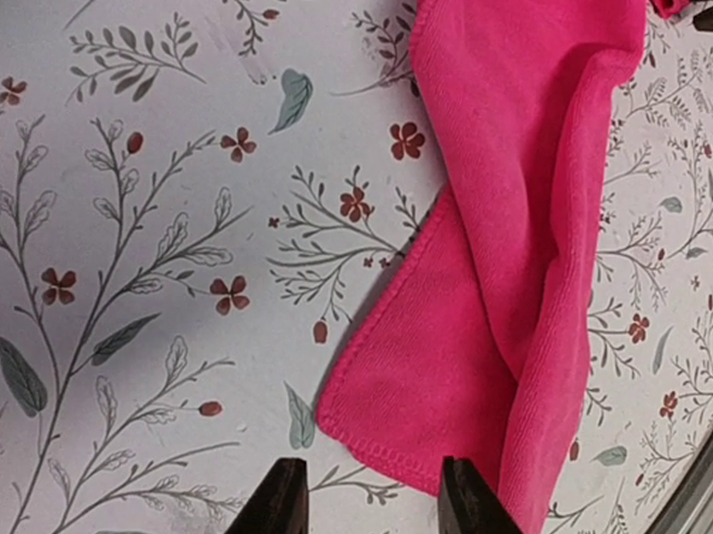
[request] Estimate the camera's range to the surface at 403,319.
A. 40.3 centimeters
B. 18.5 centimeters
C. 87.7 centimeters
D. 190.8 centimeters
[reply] B. 18.5 centimeters
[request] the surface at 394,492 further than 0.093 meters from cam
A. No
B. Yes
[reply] B. Yes
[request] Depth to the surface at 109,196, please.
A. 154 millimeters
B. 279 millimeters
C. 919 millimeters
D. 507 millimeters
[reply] A. 154 millimeters
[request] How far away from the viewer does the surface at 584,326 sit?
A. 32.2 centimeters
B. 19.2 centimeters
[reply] B. 19.2 centimeters
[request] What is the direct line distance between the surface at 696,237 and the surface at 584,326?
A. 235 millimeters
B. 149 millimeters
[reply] B. 149 millimeters
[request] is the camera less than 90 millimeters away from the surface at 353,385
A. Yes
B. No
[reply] B. No
